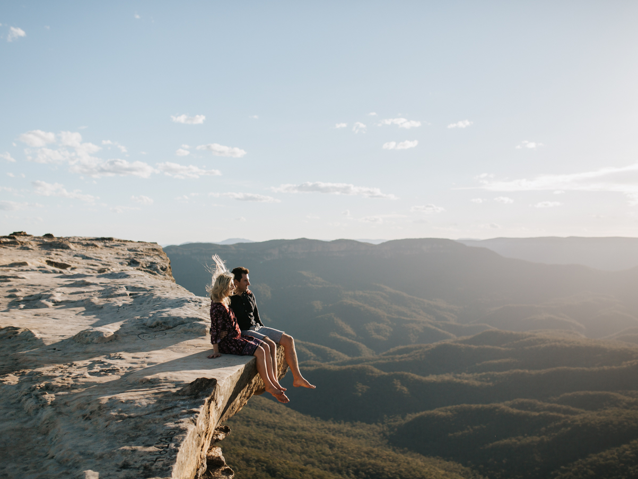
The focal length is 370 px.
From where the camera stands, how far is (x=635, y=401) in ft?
241

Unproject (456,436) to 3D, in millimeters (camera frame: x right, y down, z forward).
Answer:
(28943, 41614, 77804)

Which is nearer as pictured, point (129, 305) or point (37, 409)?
point (37, 409)

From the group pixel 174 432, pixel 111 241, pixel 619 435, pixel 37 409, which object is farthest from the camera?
pixel 619 435

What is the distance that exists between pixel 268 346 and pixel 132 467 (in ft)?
10.2

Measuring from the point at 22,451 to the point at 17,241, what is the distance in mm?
13343

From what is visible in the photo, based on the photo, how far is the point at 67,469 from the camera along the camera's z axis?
3701 millimetres

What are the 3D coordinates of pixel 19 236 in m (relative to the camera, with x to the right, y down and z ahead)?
(-12.45, -0.12, 15.56)

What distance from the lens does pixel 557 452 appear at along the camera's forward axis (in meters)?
64.6

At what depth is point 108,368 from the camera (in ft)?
19.3

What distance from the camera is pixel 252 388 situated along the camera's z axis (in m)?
6.58

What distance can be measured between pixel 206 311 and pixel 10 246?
10.1 meters

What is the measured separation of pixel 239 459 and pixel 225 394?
182 ft

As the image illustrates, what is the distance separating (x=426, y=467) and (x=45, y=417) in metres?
78.1

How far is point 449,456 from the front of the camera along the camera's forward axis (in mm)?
75040

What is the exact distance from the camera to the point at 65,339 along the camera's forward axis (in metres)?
7.27

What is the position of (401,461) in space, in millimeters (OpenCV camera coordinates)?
(15338, 41388, 68895)

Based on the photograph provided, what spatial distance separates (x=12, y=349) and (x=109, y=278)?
5245mm

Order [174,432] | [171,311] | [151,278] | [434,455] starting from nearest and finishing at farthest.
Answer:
1. [174,432]
2. [171,311]
3. [151,278]
4. [434,455]

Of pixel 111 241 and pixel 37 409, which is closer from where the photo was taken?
pixel 37 409

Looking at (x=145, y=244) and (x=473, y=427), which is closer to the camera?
(x=145, y=244)

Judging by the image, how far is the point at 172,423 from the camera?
13.5 feet

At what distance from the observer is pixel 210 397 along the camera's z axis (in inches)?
182
